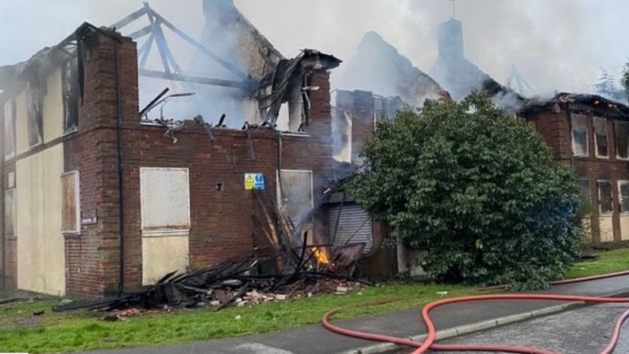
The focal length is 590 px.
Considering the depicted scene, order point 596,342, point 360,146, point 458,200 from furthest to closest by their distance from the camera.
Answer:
1. point 360,146
2. point 458,200
3. point 596,342

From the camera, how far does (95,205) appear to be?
11630mm

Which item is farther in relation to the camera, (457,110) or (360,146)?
(360,146)

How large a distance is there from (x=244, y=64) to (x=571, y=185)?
9438 millimetres

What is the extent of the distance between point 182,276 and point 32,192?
6.04 metres

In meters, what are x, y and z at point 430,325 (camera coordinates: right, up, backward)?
(1.35, -1.73, -6.83)

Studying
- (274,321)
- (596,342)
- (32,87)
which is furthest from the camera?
(32,87)

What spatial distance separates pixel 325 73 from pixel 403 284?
5.96m

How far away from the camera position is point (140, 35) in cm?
1548

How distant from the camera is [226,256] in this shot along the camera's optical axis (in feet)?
42.1

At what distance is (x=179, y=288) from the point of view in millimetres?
10682

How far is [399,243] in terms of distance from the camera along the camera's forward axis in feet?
44.0

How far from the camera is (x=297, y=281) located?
1157 centimetres

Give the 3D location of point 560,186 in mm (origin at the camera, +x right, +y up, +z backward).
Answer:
(4929, -193, -11894)

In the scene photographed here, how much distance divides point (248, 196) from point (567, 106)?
41.7 ft

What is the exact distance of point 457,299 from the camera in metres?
8.94

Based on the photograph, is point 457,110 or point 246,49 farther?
point 246,49

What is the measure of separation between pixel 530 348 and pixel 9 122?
15.6 metres

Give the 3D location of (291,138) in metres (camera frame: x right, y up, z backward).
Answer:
(-0.55, 0.92, -14.29)

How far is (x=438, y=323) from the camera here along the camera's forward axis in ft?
24.5

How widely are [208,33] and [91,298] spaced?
31.2ft

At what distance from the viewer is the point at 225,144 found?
1315 cm

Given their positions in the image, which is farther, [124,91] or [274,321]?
[124,91]
